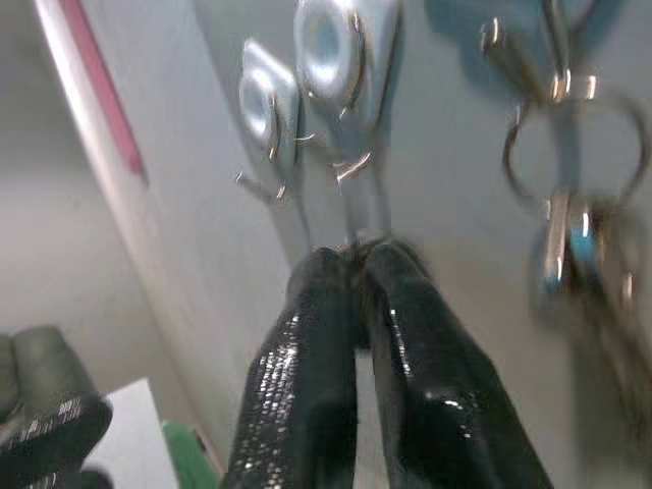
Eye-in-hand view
How far back from the lens is the surface at (553, 212) in centimeters?
The distance between the camera and the surface at (553, 212) comes out to 8.2 cm.
Find the depth of the surface at (144, 152). Use centimeters.
The surface at (144, 152) appears at a camera distance of 55.5 cm.
Depth comparison between the surface at (303, 221) and the surface at (280, 264): which is farther?
When the surface at (303, 221) and the surface at (280, 264) are compared by camera distance, the farther is the surface at (280, 264).
Which is nearer to the camera, would you say: the surface at (383, 54) or the surface at (583, 356)?
Depth-wise, of the surface at (383, 54) and the surface at (583, 356), the nearer is the surface at (583, 356).
Estimate, in the real 3D scene, the distance from the surface at (583, 356) to the surface at (472, 213). Use centimeters.
The direct distance between the surface at (583, 356) and the surface at (472, 213) works out to 3.9 cm.
